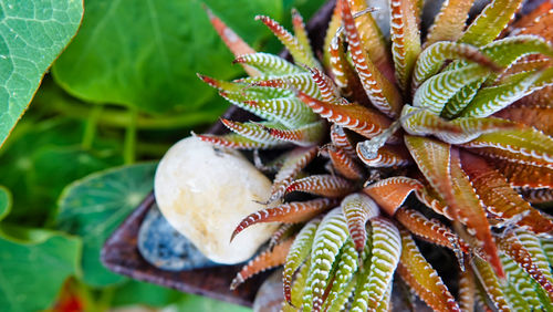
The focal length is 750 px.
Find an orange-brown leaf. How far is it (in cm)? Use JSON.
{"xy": [472, 212], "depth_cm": 19.2}
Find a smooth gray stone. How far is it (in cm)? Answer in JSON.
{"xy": [168, 246], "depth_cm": 25.8}
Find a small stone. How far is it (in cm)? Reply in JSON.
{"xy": [212, 198], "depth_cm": 23.3}
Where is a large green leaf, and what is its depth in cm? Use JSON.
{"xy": [102, 211], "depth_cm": 30.4}
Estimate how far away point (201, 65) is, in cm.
28.3
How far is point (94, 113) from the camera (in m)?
0.31
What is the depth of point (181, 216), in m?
0.24
